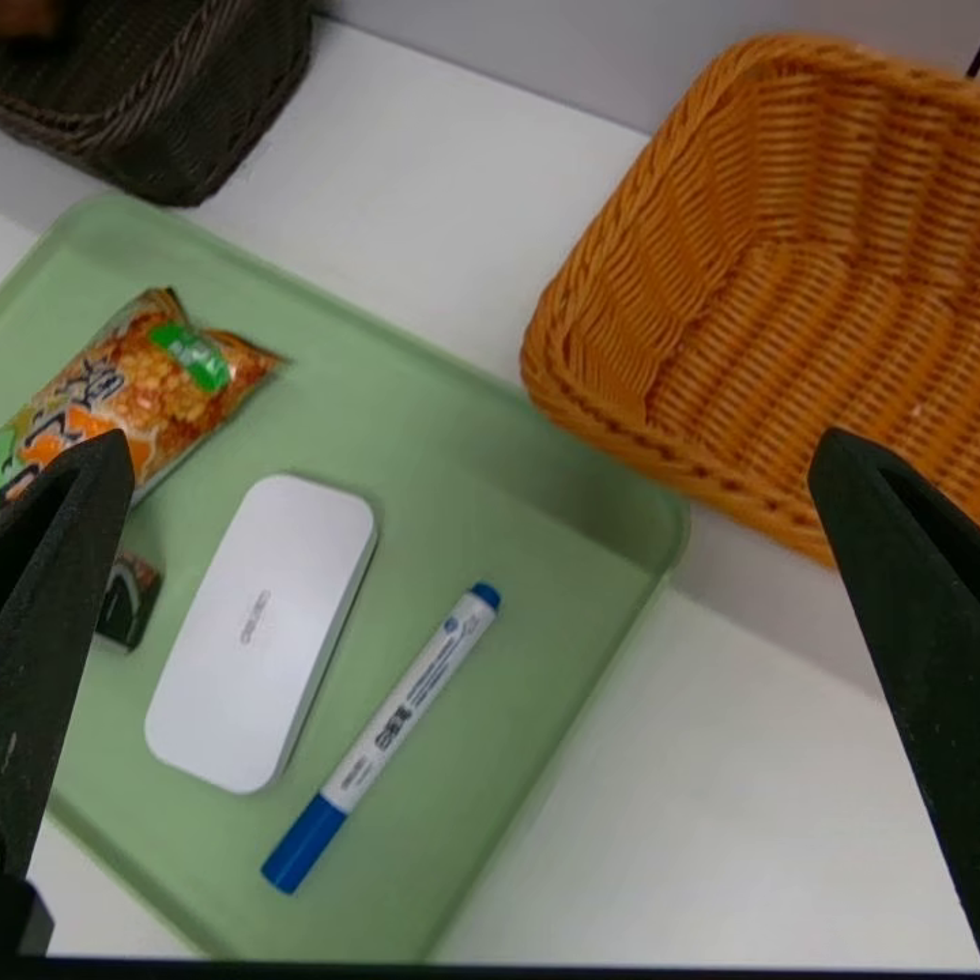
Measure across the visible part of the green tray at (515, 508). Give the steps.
Physical span ≈ 27.0 cm
Edges: (59, 821), (390, 327)
Span in the image = sqrt((390 - 59)^2 + (821 - 327)^2) = 595 px
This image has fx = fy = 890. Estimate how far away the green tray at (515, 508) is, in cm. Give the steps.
Distance = focal length * physical span / span in the image = 890 * 27.0 / 595 = 40.4 cm
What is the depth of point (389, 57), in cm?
51.8
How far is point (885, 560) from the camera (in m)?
0.099
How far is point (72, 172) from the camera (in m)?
0.527
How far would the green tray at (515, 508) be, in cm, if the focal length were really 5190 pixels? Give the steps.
Distance = focal length * physical span / span in the image = 5190 * 27.0 / 595 = 235.5 cm
